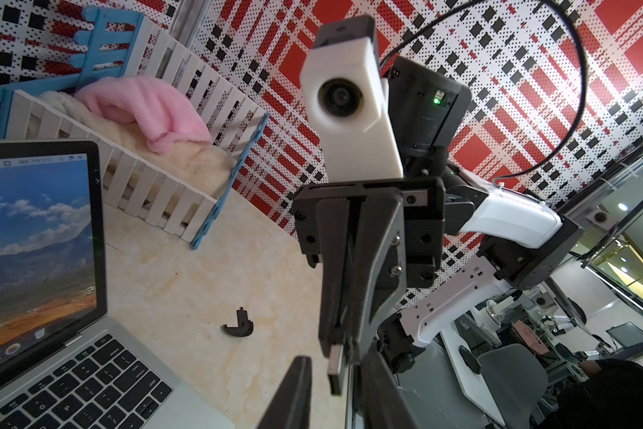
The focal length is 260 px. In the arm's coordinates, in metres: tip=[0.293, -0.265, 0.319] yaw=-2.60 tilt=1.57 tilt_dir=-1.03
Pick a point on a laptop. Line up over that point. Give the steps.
Laptop: pixel (71, 389)
Spot straight below the gripper: (334, 369)
Offset right in the image ≈ -0.111 m
Offset up in the image ≈ 0.095 m (measured in the arm's xy plane; from this camera angle, the point appears below the landing spot)
Image right, in the arm's axes = (cos(yaw), sin(yaw)) = (cos(-2.60), sin(-2.60)) = (-0.857, -0.516)
Image up, in the arm's axes = (-sin(yaw), cos(yaw)) = (0.516, -0.857)
Move = offset right × image right + offset up × image up = -0.111 × (-0.857, -0.516) + 0.095 × (0.516, -0.857) = (0.144, -0.024) m
Target = tip + move = (0.293, -0.265) + (0.144, -0.024) = (0.437, -0.289) m
Distance to move = √(0.144² + (-0.024)²) = 0.146 m
Lined up before moving (within 0.02 m)? 0.146 ≥ 0.02, so no
